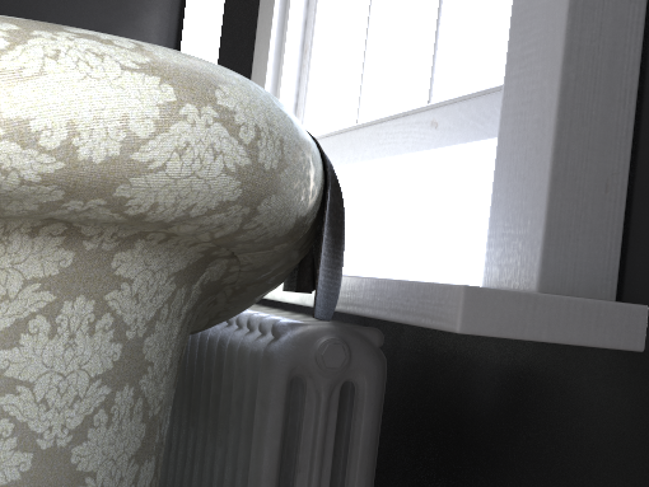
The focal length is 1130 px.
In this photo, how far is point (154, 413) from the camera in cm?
152

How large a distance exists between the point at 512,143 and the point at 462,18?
0.58 m

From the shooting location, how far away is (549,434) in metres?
1.84

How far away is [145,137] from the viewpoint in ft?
3.65

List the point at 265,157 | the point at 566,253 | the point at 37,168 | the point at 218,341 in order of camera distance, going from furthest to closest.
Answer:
the point at 218,341 → the point at 566,253 → the point at 265,157 → the point at 37,168

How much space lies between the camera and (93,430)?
4.41 ft

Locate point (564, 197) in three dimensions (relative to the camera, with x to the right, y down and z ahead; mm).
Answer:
(353, -67, 1666)

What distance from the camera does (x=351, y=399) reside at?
218 cm

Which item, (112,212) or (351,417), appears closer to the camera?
(112,212)

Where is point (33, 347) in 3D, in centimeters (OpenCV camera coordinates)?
(-33, 12, 126)

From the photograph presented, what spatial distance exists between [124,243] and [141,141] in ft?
0.72

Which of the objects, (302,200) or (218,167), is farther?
(302,200)

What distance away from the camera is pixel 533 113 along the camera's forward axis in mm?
1725

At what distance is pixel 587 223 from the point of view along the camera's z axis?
1679mm

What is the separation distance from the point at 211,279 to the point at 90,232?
36cm

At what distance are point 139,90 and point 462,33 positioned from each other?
1.28 metres

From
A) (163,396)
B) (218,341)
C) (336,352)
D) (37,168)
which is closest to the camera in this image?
(37,168)

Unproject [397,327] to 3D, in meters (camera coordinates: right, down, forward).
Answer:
(0.16, 0.18, 2.48)

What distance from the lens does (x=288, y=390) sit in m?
2.06

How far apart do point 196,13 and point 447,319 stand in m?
4.05

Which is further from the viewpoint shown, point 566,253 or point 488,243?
point 488,243

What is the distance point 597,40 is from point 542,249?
32 centimetres

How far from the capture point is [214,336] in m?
2.46
